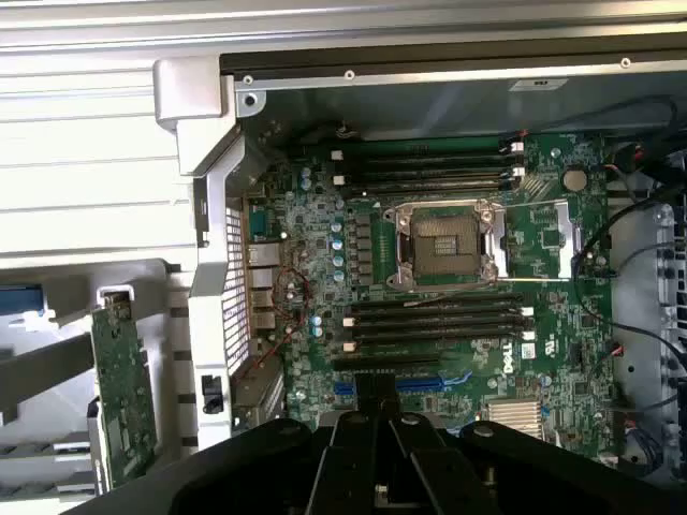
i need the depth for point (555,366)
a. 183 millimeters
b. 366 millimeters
b
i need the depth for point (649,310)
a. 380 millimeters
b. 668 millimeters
a
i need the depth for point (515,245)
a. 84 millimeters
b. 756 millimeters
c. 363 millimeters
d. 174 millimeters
c
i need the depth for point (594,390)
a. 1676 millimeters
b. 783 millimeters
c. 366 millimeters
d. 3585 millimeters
c
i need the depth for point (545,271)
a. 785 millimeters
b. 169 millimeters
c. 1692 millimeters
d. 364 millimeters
d
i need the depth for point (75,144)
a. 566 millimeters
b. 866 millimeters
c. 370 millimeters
c
